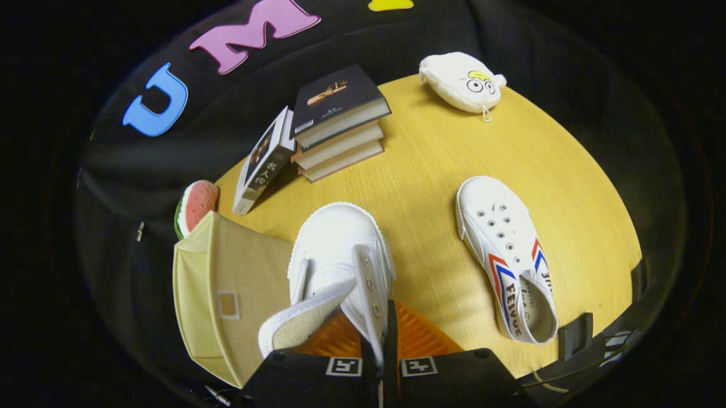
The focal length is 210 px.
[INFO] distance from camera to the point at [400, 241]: 29.3 centimetres
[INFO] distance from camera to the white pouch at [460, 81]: 29.1 centimetres
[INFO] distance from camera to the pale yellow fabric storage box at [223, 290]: 18.5 centimetres
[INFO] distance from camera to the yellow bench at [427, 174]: 32.5 centimetres
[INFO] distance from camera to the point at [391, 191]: 34.0 centimetres
